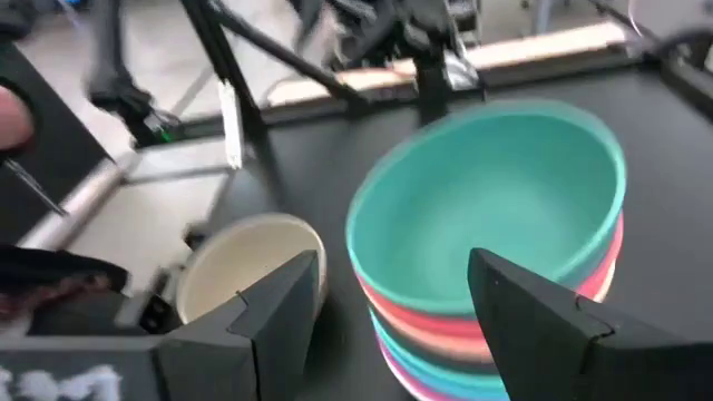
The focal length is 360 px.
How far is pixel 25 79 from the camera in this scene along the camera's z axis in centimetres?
204.2

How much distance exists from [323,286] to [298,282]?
28.4 cm

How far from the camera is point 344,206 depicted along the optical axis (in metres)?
0.508

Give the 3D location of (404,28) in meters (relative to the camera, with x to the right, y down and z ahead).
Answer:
(0.048, -0.178, 0.366)

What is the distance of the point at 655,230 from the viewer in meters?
0.381

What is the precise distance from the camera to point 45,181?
6.922 ft

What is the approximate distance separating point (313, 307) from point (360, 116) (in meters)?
0.608

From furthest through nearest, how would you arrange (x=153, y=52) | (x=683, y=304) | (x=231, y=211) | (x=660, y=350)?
(x=153, y=52)
(x=231, y=211)
(x=683, y=304)
(x=660, y=350)

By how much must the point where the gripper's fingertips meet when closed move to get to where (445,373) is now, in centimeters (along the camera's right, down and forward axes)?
(3.6, 7.4, 8.4)

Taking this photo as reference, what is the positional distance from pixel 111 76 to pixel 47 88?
2114mm

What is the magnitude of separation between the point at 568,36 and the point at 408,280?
0.721 meters

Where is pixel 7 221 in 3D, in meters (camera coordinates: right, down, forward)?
(-1.899, 0.104, 1.925)

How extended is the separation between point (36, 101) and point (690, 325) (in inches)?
114.32

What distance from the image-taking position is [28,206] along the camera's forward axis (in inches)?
79.63

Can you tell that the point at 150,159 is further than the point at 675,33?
Yes

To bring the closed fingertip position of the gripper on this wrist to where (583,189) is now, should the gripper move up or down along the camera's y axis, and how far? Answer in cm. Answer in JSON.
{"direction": "up", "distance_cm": 2.5}

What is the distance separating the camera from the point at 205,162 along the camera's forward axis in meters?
2.259

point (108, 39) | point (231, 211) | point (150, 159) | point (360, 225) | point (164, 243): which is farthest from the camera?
point (150, 159)

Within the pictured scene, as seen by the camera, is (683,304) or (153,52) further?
(153,52)

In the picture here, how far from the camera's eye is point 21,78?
2030 millimetres

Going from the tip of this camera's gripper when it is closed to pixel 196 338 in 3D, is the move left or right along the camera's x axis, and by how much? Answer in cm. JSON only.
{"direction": "left", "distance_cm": 3.6}

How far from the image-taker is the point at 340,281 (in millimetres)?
420

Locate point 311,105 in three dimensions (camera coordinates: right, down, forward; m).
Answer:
(-0.094, -0.194, 0.719)

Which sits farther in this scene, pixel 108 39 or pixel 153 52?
pixel 153 52

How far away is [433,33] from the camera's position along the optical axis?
373mm

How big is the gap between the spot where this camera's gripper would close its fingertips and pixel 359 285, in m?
0.310

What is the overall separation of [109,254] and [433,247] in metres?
2.059
